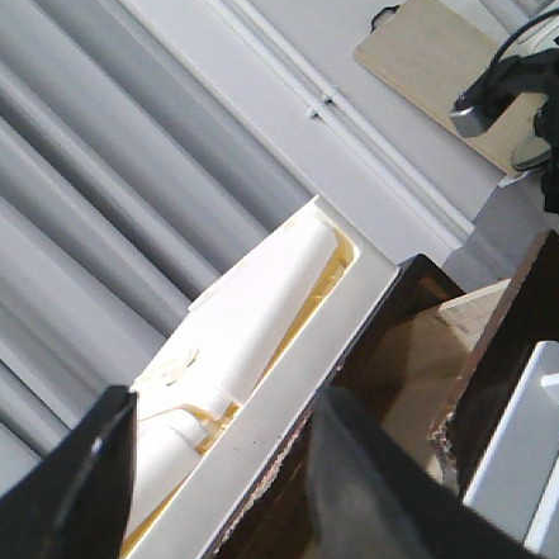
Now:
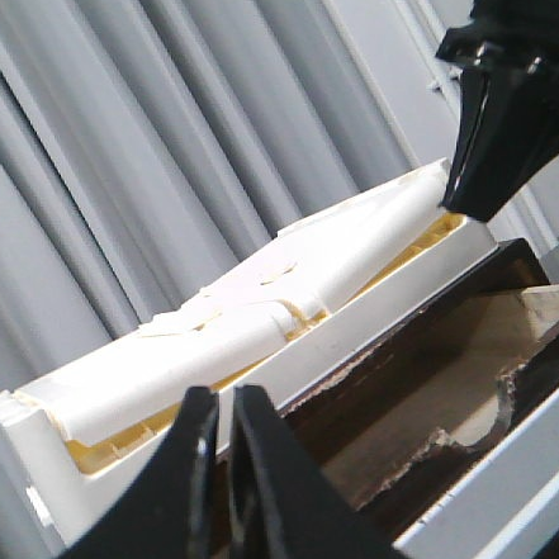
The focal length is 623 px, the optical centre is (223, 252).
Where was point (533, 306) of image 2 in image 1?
[453, 321]
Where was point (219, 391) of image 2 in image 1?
[133, 548]
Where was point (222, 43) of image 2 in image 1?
[92, 129]
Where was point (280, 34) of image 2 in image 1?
[148, 105]
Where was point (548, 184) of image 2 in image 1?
[446, 173]
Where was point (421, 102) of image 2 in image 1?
[304, 133]
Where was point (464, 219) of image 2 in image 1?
[356, 251]
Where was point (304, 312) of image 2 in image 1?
[212, 412]
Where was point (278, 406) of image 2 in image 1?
[208, 540]
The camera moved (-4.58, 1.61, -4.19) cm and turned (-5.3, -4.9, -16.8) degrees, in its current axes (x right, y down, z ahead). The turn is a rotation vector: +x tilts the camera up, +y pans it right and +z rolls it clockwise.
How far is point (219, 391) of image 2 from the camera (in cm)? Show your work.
Same point in image 1: (133, 548)
Lens distortion: small
Without the rotation = (133, 548) rotated by (5.3, 4.9, 16.8) degrees = (119, 449)
Parallax in x = 119 − 219 = -100 px
Pixels from centre = 119 − 223 = -104 px
Depth = (focal length × move right − pixels from centre × move ahead) / parallax = (623 × (-4.58) − (-104) × (-4.19)) / (-100) = (-2853.34 − 435.76) / (-100) = -3289.1 / (-100) = 32.9 cm
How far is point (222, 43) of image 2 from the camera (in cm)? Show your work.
Same point in image 1: (92, 129)
Lens distortion: small
Without the rotation = (92, 129) rotated by (5.3, 4.9, 16.8) degrees = (193, 45)
Parallax in x = 193 − 222 = -29 px
Pixels from centre = 193 − 223 = -30 px
Depth = (focal length × move right − pixels from centre × move ahead) / parallax = (623 × (-4.58) − (-30) × (-4.19)) / (-29) = (-2853.34 − 125.7) / (-29) = -2979.04 / (-29) = 102.7 cm
